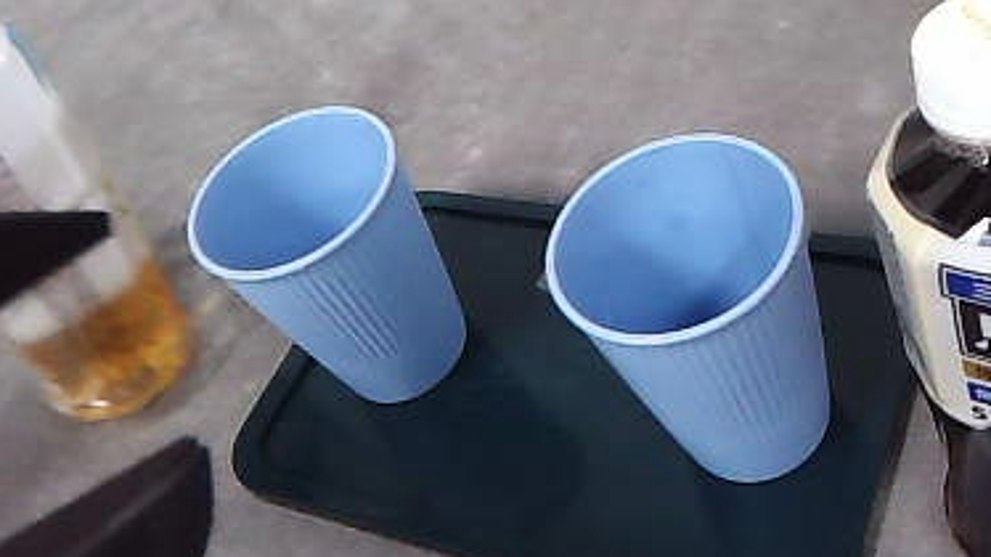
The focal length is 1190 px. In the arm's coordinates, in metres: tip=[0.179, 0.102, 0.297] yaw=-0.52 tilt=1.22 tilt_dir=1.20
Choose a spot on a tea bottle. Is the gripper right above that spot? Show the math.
Tea bottle: at (115, 343)
Going straight down, the gripper lands: below the picture
Offset right in the picture ≈ -0.295 m
Offset up in the picture ≈ 0.258 m
Picture right, in the arm's axes = (cos(yaw), sin(yaw)) = (cos(-0.52), sin(-0.52)) = (0.868, -0.497)
Picture up, in the arm's axes = (-sin(yaw), cos(yaw)) = (0.497, 0.868)
Move = offset right × picture right + offset up × picture up = -0.295 × (0.868, -0.497) + 0.258 × (0.497, 0.868) = (-0.128, 0.371) m
Goal = tip + move = (0.179, 0.102) + (-0.128, 0.371) = (0.051, 0.473) m
Distance to move = √((-0.128)² + 0.371²) = 0.392 m
Lined up (within 0.02 m)? 0.392 ≥ 0.02, so no
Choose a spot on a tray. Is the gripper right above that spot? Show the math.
Tray: at (518, 457)
Going straight down, the gripper lands: below the picture
Offset right in the picture ≈ -0.128 m
Offset up in the picture ≈ 0.194 m
Picture right, in the arm's axes = (cos(yaw), sin(yaw)) = (cos(-0.52), sin(-0.52)) = (0.868, -0.497)
Picture up, in the arm's axes = (-sin(yaw), cos(yaw)) = (0.497, 0.868)
Move = offset right × picture right + offset up × picture up = -0.128 × (0.868, -0.497) + 0.194 × (0.497, 0.868) = (-0.015, 0.232) m
Goal = tip + move = (0.179, 0.102) + (-0.015, 0.232) = (0.164, 0.334) m
Distance to move = √((-0.015)² + 0.232²) = 0.232 m
Lined up (within 0.02 m)? 0.232 ≥ 0.02, so no
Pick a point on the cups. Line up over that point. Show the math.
Cups: at (332, 247)
Going straight down, the gripper lands: below the picture
Offset right in the picture ≈ -0.154 m
Offset up in the picture ≈ 0.218 m
Picture right, in the arm's axes = (cos(yaw), sin(yaw)) = (cos(-0.52), sin(-0.52)) = (0.868, -0.497)
Picture up, in the arm's axes = (-sin(yaw), cos(yaw)) = (0.497, 0.868)
Move = offset right × picture right + offset up × picture up = -0.154 × (0.868, -0.497) + 0.218 × (0.497, 0.868) = (-0.025, 0.266) m
Goal = tip + move = (0.179, 0.102) + (-0.025, 0.266) = (0.154, 0.368) m
Distance to move = √((-0.025)² + 0.266²) = 0.267 m
Already lined up (within 0.02 m)? 0.267 ≥ 0.02, so no
